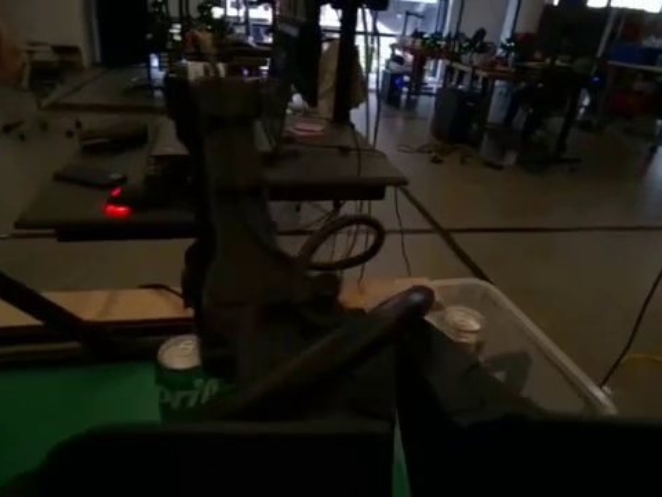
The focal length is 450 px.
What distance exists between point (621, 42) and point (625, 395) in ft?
15.237

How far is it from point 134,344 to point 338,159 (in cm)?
59.9

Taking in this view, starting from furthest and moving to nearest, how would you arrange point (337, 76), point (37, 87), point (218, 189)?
point (37, 87) → point (337, 76) → point (218, 189)

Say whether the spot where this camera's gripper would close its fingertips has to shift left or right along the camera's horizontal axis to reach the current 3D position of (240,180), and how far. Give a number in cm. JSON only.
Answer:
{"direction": "left", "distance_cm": 7.6}

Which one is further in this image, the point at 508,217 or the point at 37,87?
the point at 37,87

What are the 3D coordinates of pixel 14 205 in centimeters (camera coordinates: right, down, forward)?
(-204.3, -28.0, 291.2)

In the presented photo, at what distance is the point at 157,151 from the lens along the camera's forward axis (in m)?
0.942

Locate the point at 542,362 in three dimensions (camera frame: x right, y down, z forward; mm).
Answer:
(238, 128, 502)

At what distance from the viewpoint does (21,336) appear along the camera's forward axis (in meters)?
0.631

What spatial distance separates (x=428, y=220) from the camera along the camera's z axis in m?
3.150

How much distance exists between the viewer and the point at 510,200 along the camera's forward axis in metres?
3.579

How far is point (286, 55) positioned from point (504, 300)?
0.756 metres

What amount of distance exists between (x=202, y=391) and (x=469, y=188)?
3.599 m

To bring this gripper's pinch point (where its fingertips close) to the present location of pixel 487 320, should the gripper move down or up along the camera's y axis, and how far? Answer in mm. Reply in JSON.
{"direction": "down", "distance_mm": 76}

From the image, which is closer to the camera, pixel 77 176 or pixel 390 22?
pixel 77 176

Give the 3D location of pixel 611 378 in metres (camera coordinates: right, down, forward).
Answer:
(1.222, 0.568, 1.931)

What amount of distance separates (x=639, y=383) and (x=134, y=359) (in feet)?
6.868

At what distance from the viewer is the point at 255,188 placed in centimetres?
32.1

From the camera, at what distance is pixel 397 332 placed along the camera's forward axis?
9.1cm

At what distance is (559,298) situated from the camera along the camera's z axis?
2.415m

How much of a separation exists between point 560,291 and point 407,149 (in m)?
2.520

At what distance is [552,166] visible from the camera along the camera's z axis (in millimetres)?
4481

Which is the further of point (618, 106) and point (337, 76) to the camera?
point (618, 106)

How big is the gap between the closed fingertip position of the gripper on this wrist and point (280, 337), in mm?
89

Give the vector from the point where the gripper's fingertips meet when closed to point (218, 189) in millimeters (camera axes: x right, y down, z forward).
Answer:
(-89, -59, 202)

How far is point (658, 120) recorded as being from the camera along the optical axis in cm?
503.4

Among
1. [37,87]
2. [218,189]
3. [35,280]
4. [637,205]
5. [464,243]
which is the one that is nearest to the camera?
[218,189]
